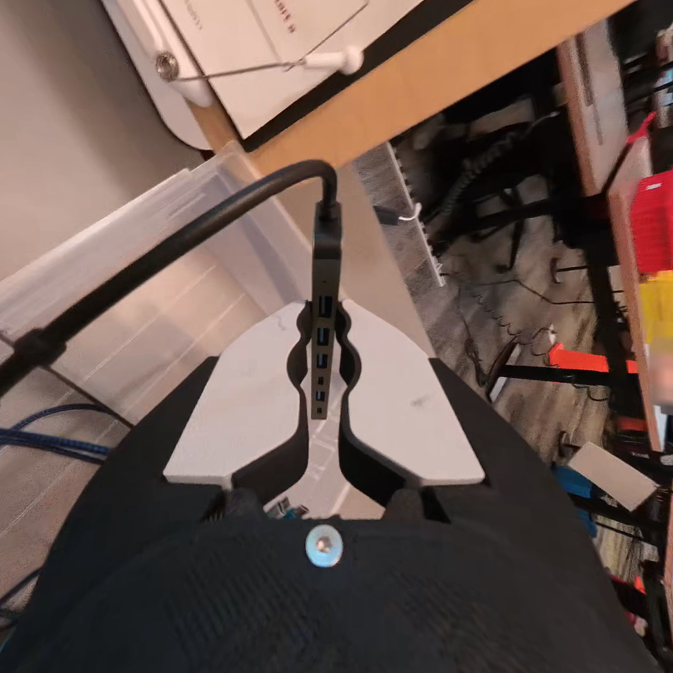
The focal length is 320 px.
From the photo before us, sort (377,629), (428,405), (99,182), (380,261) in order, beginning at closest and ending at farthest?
(377,629) < (428,405) < (99,182) < (380,261)

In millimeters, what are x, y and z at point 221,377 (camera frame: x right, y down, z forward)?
(-32, 11, 86)

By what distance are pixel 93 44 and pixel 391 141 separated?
58.83 inches

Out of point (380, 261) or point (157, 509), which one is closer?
point (157, 509)

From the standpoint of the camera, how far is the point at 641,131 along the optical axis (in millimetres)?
1448

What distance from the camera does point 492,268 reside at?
2168mm

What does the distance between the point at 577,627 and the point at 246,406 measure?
0.068 metres

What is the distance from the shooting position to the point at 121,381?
0.729ft

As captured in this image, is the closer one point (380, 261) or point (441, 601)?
point (441, 601)

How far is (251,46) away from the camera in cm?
14.6

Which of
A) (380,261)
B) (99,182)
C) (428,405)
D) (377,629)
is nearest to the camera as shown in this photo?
(377,629)

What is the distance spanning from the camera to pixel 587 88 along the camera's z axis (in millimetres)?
1024

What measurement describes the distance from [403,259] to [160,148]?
55.28 inches

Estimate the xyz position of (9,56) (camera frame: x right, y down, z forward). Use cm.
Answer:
(-20.1, -17.3, 18.1)

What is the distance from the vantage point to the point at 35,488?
0.193m

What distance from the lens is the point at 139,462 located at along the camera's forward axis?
66mm

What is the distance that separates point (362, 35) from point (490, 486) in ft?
0.597

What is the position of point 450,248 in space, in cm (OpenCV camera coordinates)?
(64.8, -50.7, 181.7)

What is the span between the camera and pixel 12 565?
0.187m

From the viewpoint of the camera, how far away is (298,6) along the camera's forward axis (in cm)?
13.6

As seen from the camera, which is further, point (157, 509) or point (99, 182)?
point (99, 182)

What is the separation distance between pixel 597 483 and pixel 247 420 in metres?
3.380

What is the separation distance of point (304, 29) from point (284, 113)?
0.034m
